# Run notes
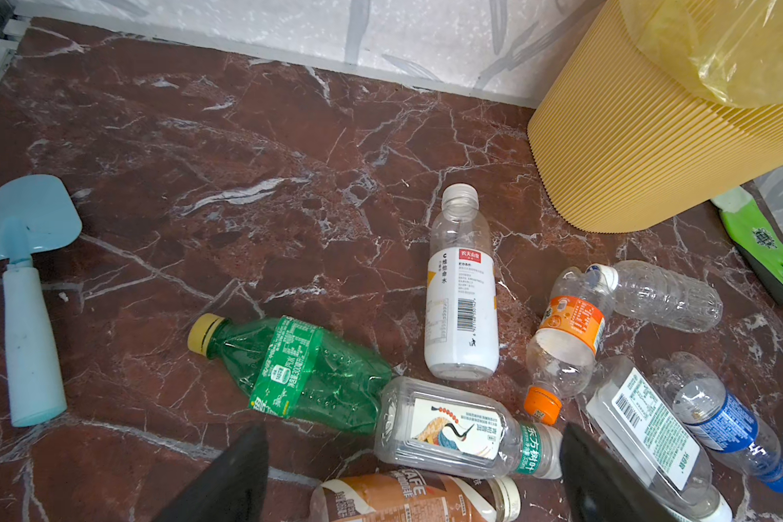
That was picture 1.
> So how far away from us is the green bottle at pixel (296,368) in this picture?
Approximately 27 cm
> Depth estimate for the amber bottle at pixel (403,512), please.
Approximately 24 cm
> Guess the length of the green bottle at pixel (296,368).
Approximately 15 cm
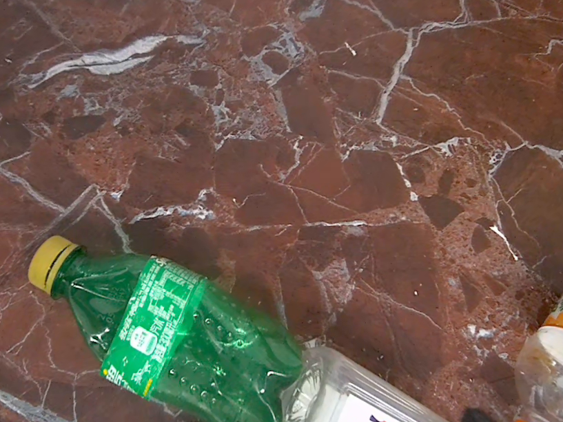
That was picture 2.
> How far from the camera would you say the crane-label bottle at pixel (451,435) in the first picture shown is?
Approximately 26 cm
